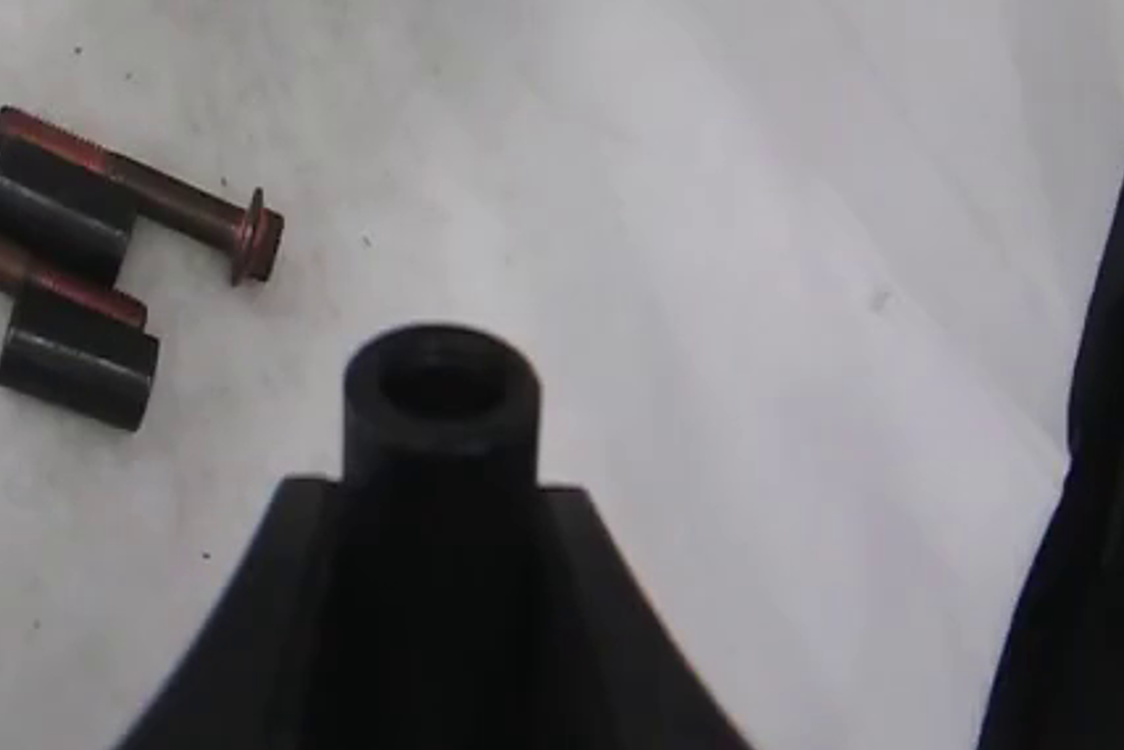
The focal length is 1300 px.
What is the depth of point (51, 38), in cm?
27.9
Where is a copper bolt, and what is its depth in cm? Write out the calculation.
Location: (248, 235)
Endpoints: (53, 124), (276, 253)
Span in pixels = √((276 - 53)² + (253 - 124)²) = 258 px
Real span ≈ 5.0 cm
Distance from the camera = focal length × real span / span in pixels = 1300 × 5.0 / 258 = 25.2 cm
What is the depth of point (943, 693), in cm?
30.9
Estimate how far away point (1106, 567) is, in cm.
33.0
